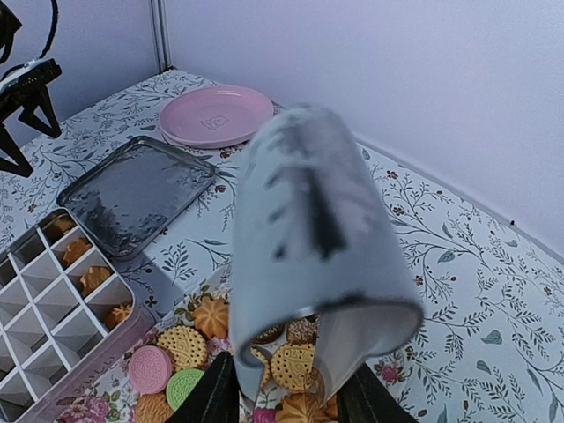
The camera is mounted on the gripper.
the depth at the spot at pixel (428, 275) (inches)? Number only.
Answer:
12.5
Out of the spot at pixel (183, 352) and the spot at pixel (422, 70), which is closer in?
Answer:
spot at pixel (183, 352)
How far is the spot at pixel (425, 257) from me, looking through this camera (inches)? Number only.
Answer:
13.1
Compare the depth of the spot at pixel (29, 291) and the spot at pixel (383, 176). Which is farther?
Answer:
spot at pixel (383, 176)
